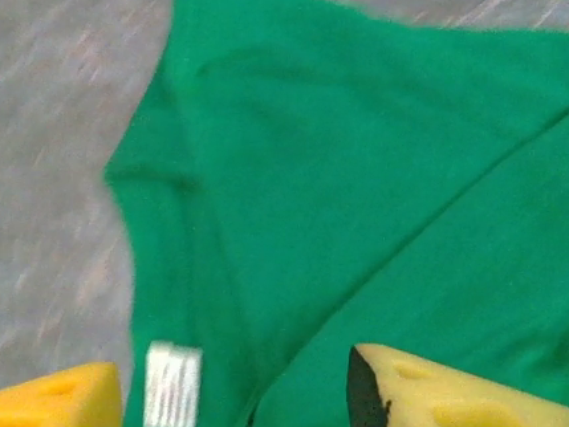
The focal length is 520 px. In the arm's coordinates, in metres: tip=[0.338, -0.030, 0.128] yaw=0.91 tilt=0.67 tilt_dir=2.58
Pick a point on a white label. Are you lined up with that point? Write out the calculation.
White label: pixel (170, 389)
Where the gripper would land if it went straight down: (260, 329)
Offset right in the image ≈ -0.036 m
Offset up in the image ≈ -0.023 m
Image right, in the arm's axes = (cos(yaw), sin(yaw)) = (cos(0.91), sin(0.91)) = (0.614, 0.790)
Image up, in the arm's axes = (-sin(yaw), cos(yaw)) = (-0.790, 0.614)
Move = offset right × image right + offset up × image up = -0.036 × (0.614, 0.790) + (-0.023) × (-0.790, 0.614) = (-0.004, -0.043) m
Goal = tip + move = (0.338, -0.030) + (-0.004, -0.043) = (0.334, -0.073) m
Length of the move = √((-0.004)² + (-0.043)²) = 0.043 m
Lined up (within 0.02 m)? 0.043 ≥ 0.02, so no
